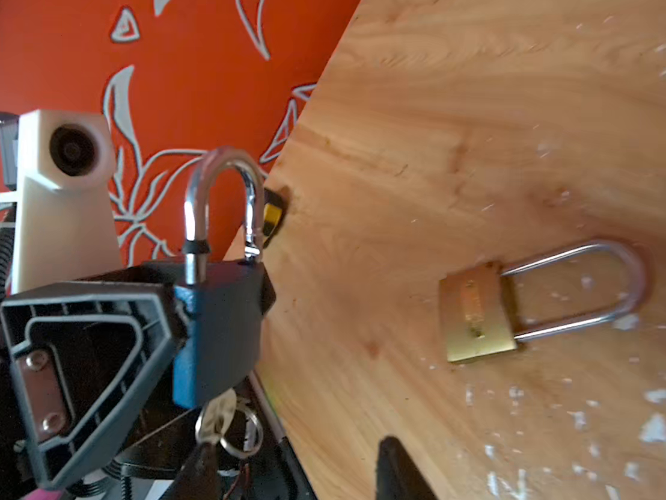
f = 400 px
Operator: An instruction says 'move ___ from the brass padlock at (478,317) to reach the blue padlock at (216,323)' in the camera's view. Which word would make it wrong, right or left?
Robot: right
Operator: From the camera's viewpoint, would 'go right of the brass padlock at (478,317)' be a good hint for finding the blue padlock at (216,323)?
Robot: no
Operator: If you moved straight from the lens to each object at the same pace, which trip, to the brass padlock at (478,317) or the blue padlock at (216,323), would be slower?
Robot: the brass padlock
